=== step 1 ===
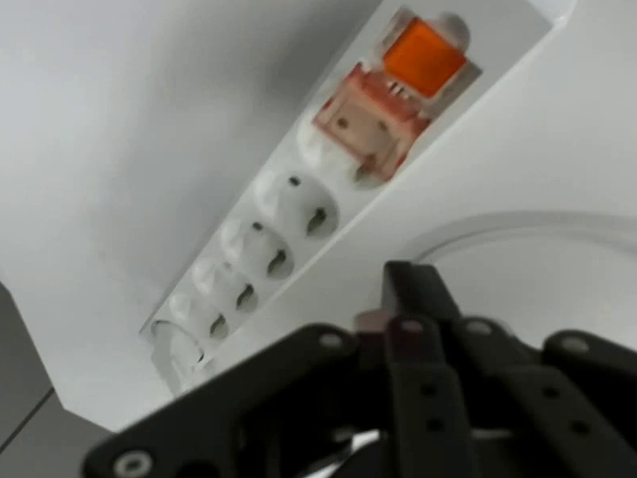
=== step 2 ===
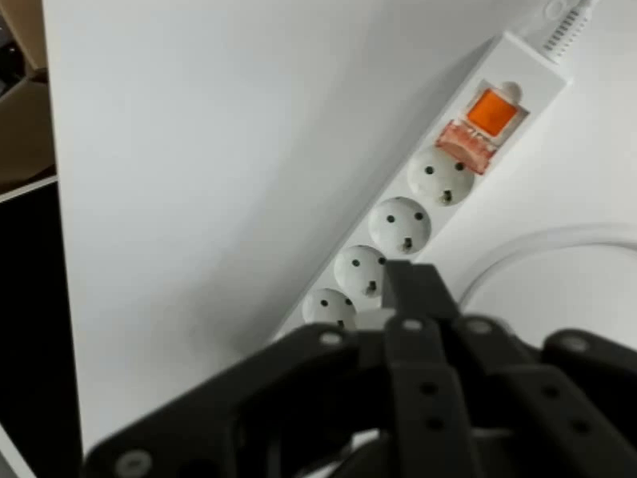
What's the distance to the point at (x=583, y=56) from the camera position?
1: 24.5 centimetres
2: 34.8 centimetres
2
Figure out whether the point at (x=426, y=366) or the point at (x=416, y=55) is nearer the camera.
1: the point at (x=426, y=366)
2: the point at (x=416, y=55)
1
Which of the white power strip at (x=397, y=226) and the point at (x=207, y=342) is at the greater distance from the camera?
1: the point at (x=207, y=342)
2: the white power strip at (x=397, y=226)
1
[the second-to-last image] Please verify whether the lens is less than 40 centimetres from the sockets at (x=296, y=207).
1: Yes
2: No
1
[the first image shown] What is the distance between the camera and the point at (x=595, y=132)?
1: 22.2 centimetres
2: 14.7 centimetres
1
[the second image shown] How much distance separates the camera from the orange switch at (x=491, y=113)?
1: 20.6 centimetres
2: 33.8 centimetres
2
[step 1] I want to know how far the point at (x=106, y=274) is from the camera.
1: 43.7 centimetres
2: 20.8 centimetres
1
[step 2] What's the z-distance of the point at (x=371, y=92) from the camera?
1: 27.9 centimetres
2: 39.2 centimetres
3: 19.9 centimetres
2
